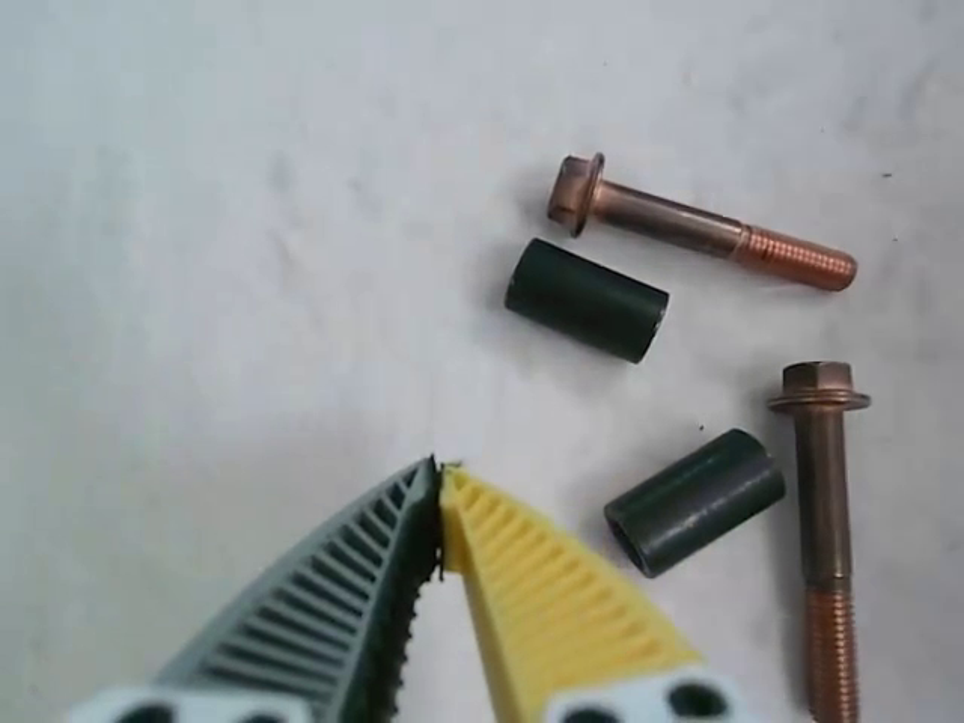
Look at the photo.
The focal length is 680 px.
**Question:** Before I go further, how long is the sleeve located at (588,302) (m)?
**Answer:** Approximately 0.035 m.

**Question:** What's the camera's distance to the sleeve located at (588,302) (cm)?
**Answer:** About 15.3 cm.

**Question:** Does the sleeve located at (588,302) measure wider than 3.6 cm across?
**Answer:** No

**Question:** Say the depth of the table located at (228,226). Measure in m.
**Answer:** About 0.178 m.

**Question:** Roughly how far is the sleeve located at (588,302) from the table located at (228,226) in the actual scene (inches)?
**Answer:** Looks like 3.8 in.

